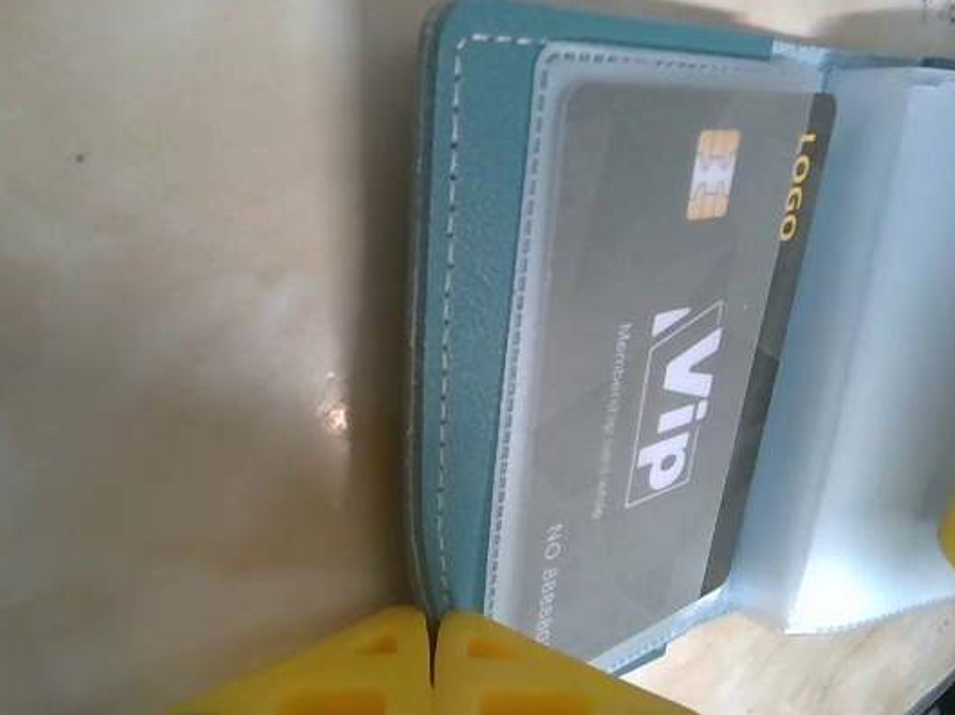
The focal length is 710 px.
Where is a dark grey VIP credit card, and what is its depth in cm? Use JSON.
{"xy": [667, 275], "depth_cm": 9.0}
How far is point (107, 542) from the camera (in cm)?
7.2
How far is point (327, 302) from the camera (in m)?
0.08
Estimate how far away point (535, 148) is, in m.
0.07
